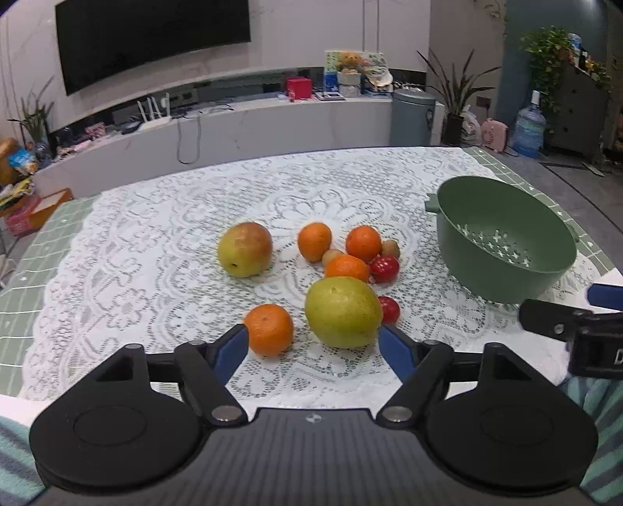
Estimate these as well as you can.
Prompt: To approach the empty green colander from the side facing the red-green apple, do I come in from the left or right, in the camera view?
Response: Left

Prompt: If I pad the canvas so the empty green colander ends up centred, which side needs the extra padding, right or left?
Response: Right

